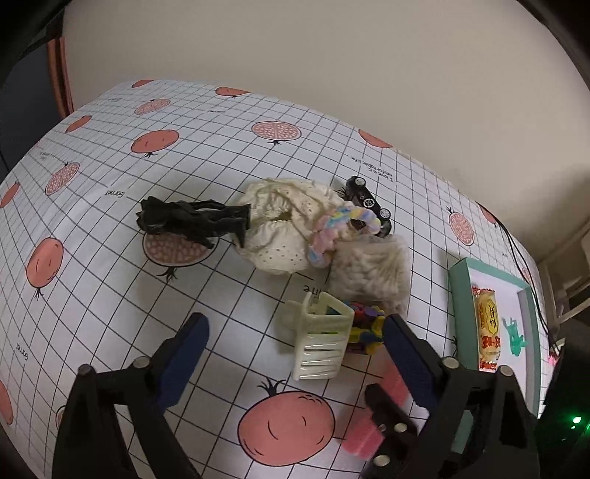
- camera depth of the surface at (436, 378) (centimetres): 6.1
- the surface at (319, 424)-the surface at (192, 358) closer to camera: surface at (192, 358)
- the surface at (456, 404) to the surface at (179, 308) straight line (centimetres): 17.5
